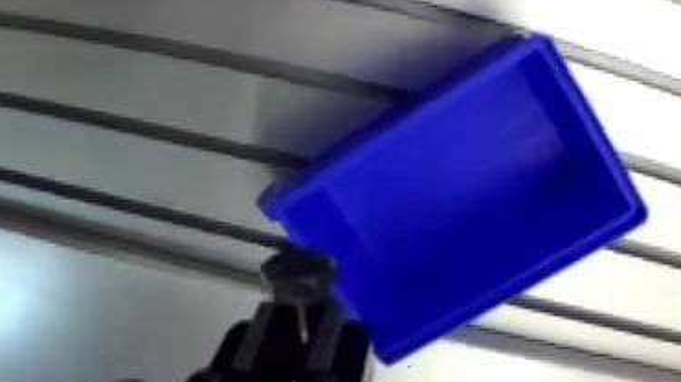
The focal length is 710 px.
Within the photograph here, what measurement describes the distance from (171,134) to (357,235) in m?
0.125

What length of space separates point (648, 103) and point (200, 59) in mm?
253

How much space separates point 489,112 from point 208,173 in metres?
0.164

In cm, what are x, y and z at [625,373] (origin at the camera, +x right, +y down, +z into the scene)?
(18.0, 11.5, 41.0)

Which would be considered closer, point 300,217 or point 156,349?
point 300,217

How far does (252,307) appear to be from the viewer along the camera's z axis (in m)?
0.419

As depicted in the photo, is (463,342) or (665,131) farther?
(463,342)

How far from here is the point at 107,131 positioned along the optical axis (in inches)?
16.03

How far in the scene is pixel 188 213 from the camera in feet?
1.394

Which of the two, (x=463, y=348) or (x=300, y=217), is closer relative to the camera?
(x=300, y=217)

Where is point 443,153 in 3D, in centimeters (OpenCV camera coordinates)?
(5.7, -2.1, 38.7)

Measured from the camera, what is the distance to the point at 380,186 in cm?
39.6

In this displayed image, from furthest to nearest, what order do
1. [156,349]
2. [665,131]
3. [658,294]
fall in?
[156,349]
[658,294]
[665,131]

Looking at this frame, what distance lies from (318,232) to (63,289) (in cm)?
18.2

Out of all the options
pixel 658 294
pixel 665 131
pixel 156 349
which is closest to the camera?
pixel 665 131

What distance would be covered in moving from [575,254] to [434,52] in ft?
0.433

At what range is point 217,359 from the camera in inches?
6.08

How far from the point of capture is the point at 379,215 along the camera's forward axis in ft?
1.317

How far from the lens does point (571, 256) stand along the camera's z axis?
0.320m

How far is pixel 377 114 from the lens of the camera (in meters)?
0.385

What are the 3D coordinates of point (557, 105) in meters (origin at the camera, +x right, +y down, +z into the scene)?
(0.107, -0.044, 0.339)

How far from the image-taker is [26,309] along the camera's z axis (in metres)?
0.441

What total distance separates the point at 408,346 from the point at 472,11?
17.8cm
